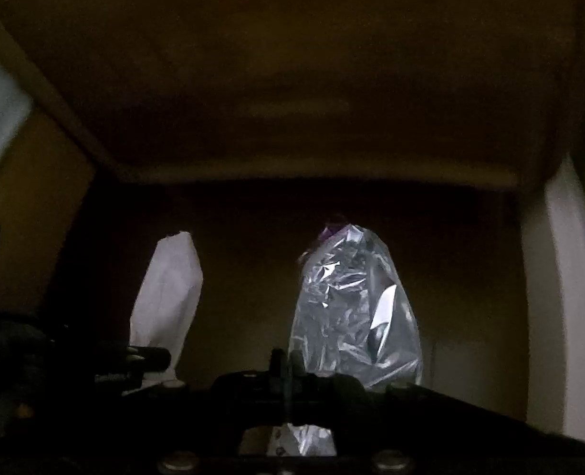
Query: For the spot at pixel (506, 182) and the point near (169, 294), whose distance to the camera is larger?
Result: the spot at pixel (506, 182)
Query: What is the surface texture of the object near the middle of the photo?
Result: It is crinkled and shiny, with bright reflections.
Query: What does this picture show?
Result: A dark gripper is at the bottom of a dim view into a brown, box-like space, where a crinkled, shiny clear plastic item stands near the middle and a pale, narrow item stands to the left.
